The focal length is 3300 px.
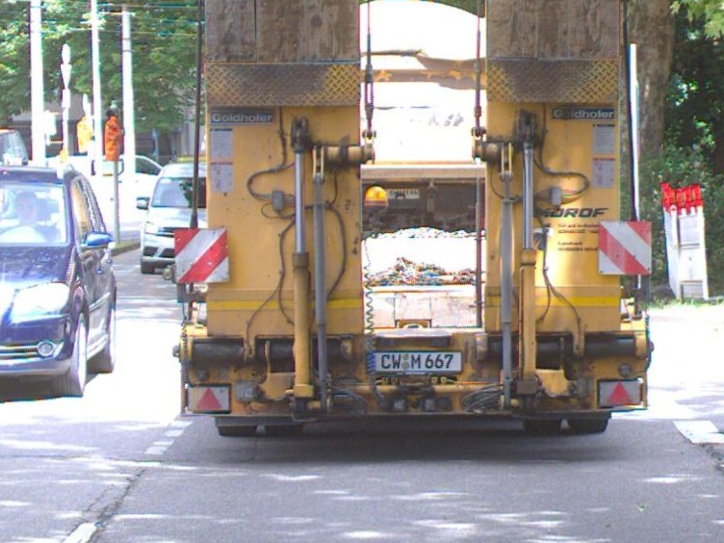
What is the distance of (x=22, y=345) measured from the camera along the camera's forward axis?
23165 millimetres

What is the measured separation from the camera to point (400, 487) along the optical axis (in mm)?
16790

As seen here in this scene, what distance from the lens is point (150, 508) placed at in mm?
15707

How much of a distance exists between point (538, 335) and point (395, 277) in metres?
3.92

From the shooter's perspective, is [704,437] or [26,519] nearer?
[26,519]

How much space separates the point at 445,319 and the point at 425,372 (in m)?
0.52

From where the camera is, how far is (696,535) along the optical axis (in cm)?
1431

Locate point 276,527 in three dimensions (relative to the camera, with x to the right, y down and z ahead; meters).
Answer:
(-0.38, 1.14, 14.78)

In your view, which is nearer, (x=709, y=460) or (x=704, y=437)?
(x=709, y=460)

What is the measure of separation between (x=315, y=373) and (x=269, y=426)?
1.25ft

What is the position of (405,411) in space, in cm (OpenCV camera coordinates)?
(24, 74, 1754)

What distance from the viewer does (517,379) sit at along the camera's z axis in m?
17.5

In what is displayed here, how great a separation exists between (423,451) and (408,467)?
93cm

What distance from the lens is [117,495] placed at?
53.3ft

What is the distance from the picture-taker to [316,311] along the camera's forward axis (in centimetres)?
1745

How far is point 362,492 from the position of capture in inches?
641

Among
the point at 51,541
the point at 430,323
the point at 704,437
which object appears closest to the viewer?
the point at 51,541

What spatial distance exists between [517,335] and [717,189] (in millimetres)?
22659

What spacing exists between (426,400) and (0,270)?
668 centimetres

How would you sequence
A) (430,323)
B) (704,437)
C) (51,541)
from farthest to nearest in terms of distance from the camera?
(704,437) > (430,323) > (51,541)

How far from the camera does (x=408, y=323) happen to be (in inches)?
703

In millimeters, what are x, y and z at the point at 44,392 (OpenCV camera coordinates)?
(-2294, 867, 23962)
